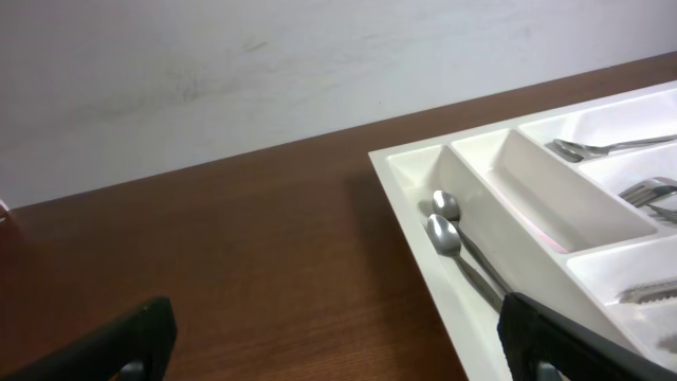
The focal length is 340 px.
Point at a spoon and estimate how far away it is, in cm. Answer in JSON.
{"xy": [442, 233], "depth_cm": 32.3}
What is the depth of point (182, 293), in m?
0.355
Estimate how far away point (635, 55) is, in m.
0.623
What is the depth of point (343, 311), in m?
0.298
